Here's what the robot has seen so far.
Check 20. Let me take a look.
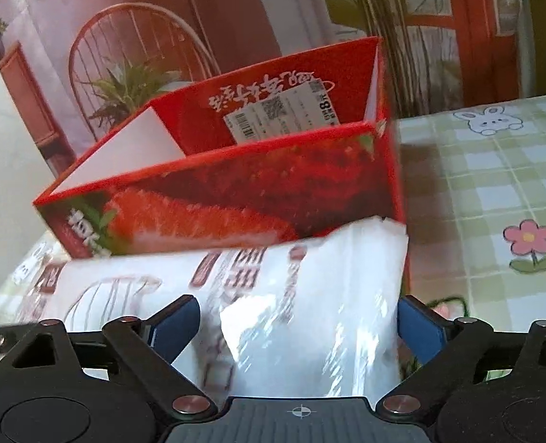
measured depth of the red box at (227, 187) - 203 mm
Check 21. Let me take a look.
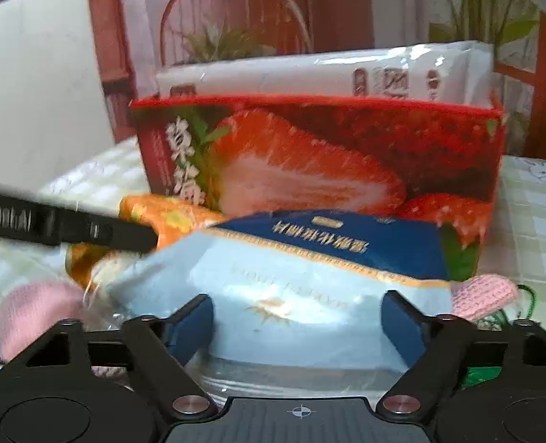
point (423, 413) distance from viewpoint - 52 mm
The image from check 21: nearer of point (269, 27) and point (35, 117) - point (269, 27)
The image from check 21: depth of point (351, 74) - 222 mm
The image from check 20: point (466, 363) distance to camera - 66 mm
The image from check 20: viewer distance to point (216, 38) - 541 mm
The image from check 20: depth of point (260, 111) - 411 mm
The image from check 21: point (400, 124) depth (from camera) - 204 mm
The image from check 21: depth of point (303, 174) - 257 mm
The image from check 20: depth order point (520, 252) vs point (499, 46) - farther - point (499, 46)
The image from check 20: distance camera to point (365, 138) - 161 mm
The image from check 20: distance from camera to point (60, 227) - 291 mm
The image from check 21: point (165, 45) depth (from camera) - 766 mm
